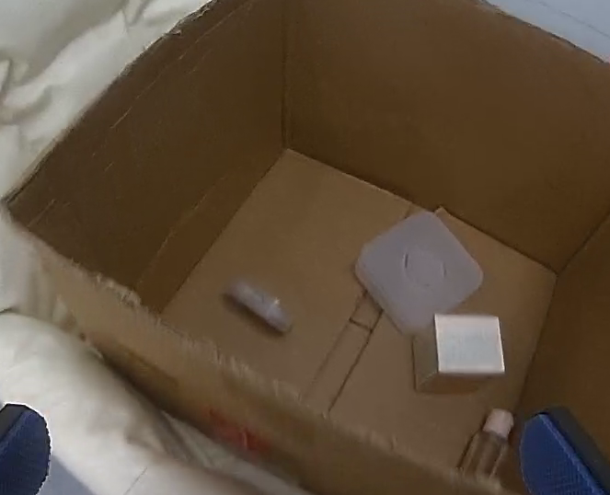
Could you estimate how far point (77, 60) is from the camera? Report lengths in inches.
16.7 in

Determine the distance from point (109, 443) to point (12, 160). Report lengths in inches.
9.2 in

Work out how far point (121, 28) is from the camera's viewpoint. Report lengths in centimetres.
45.7 cm

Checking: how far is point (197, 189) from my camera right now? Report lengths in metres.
0.426 m

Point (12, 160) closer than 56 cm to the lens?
Yep

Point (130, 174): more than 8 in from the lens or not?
Yep

